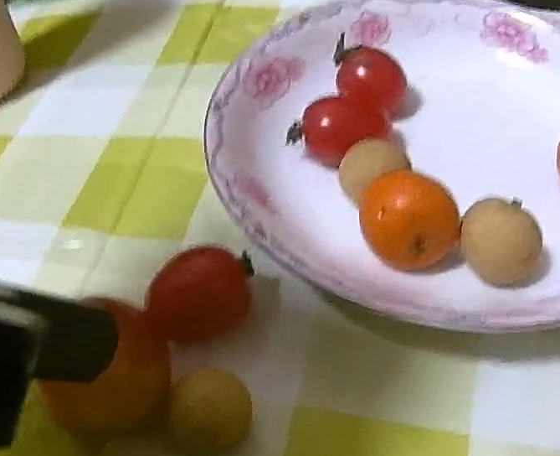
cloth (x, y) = (476, 422)
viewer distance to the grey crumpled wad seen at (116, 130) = not in this picture
